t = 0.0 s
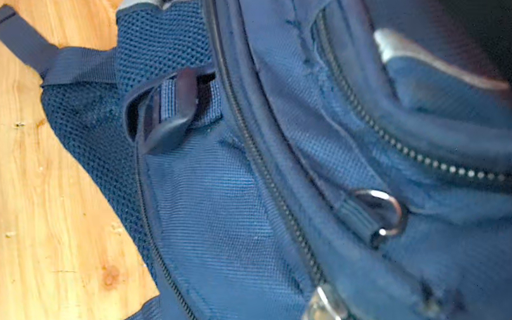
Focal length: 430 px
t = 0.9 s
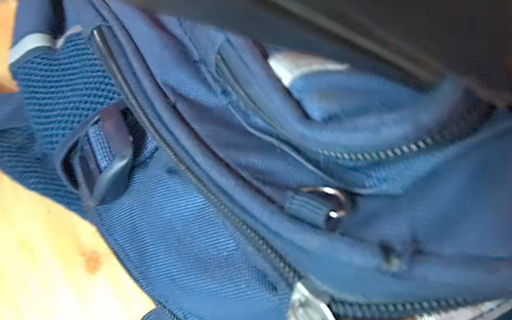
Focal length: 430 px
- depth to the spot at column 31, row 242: 316mm
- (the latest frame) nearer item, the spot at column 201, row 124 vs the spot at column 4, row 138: the spot at column 201, row 124
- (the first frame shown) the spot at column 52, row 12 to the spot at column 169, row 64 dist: 278mm
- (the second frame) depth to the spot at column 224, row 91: 120mm
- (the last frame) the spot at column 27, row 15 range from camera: 261mm
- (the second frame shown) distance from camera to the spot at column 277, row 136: 102mm
